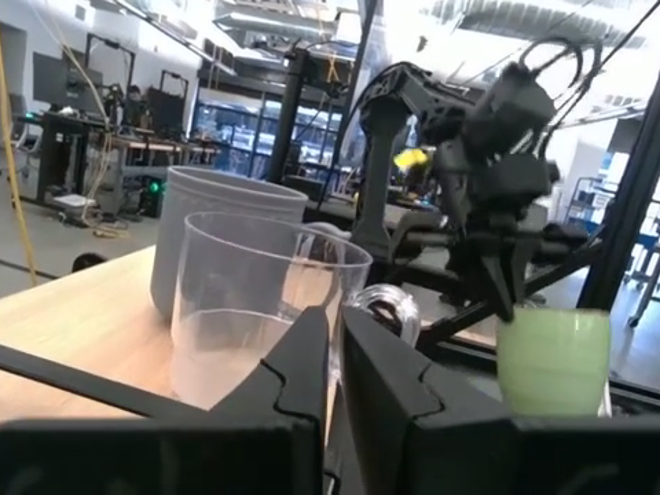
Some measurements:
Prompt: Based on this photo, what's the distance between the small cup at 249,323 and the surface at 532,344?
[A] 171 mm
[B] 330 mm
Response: B

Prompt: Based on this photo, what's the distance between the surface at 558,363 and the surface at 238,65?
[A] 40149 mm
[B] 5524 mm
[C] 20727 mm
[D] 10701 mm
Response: B

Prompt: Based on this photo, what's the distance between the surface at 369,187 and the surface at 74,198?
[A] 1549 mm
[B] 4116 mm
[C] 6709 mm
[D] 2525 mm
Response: B

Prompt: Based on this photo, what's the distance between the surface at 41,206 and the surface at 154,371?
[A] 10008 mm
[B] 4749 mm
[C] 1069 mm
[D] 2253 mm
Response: B

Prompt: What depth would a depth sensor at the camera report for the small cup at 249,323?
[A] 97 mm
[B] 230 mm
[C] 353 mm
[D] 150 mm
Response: D

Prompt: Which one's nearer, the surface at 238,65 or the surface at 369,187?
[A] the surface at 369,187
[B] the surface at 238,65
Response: A

